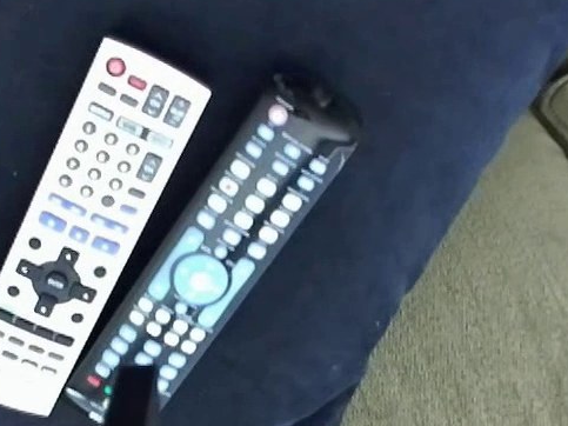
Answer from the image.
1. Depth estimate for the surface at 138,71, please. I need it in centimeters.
I'd say 36.9 cm.
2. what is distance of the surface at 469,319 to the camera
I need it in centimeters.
Somewhere near 63.6 cm.
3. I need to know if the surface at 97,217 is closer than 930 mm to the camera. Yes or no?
Yes.
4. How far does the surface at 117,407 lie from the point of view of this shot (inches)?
I'd estimate 5.3 in.
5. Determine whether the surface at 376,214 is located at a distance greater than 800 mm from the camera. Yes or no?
No.
